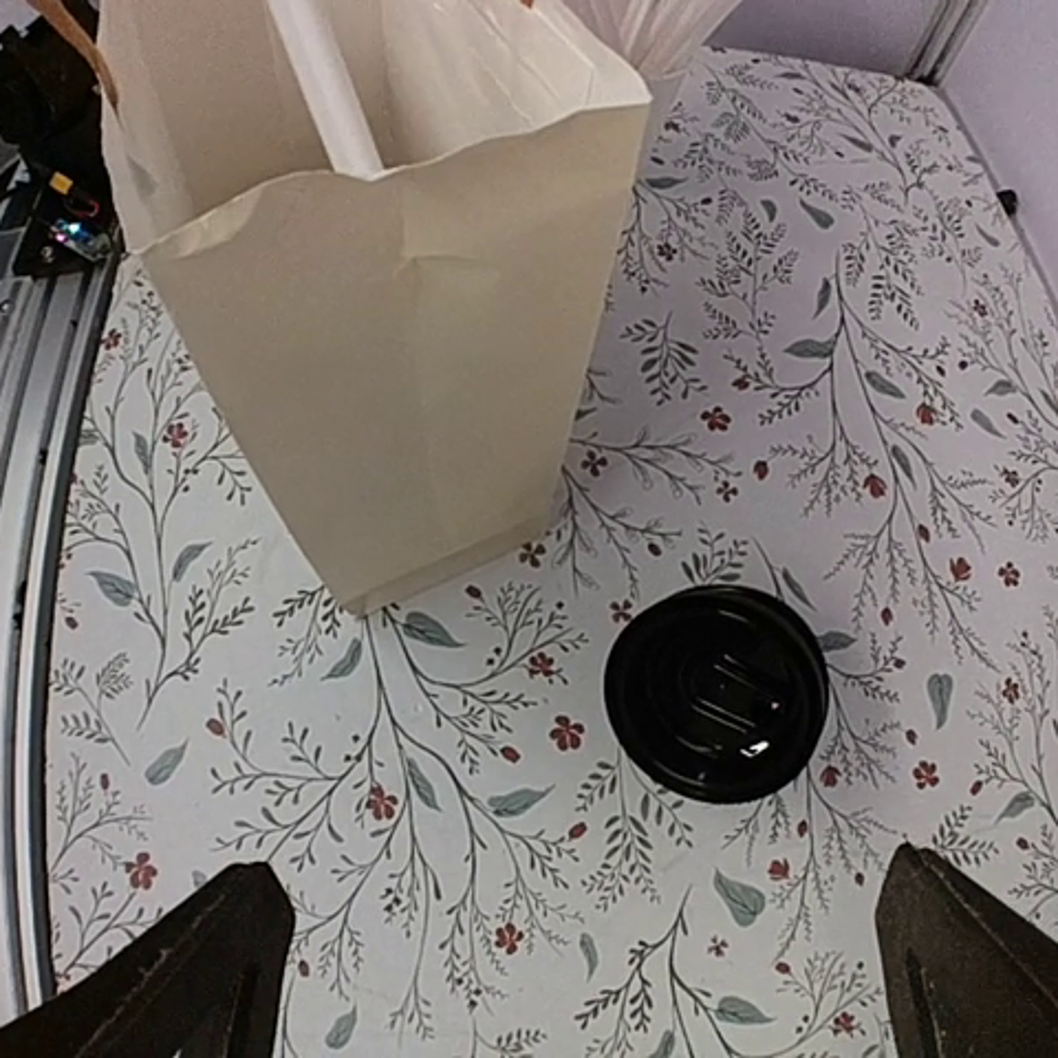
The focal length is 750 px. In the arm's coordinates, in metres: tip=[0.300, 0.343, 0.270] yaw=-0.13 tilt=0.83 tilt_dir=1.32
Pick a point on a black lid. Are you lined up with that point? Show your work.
Black lid: pixel (715, 677)
Spot straight below the gripper: (509, 838)
Offset right in the picture ≈ 0.079 m
Offset up in the picture ≈ 0.065 m
Picture right, in the arm's axes = (cos(yaw), sin(yaw)) = (cos(-0.13), sin(-0.13)) = (0.992, -0.130)
Picture up, in the arm's axes = (-sin(yaw), cos(yaw)) = (0.130, 0.992)
Move = offset right × picture right + offset up × picture up = 0.079 × (0.992, -0.130) + 0.065 × (0.130, 0.992) = (0.087, 0.054) m
Goal = tip + move = (0.300, 0.343) + (0.087, 0.054) = (0.387, 0.397) m
Distance to move = √(0.087² + 0.054²) = 0.102 m
Lined up (within 0.02 m)? 0.102 ≥ 0.02, so no
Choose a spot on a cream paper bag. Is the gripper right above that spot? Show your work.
Cream paper bag: pixel (386, 331)
Spot straight below the gripper: (509, 838)
Offset right in the picture ≈ -0.040 m
Offset up in the picture ≈ 0.125 m
Picture right, in the arm's axes = (cos(yaw), sin(yaw)) = (cos(-0.13), sin(-0.13)) = (0.992, -0.130)
Picture up, in the arm's axes = (-sin(yaw), cos(yaw)) = (0.130, 0.992)
Move = offset right × picture right + offset up × picture up = -0.040 × (0.992, -0.130) + 0.125 × (0.130, 0.992) = (-0.023, 0.129) m
Goal = tip + move = (0.300, 0.343) + (-0.023, 0.129) = (0.277, 0.472) m
Distance to move = √((-0.023)² + 0.129²) = 0.131 m
Lined up (within 0.02 m)? 0.131 ≥ 0.02, so no
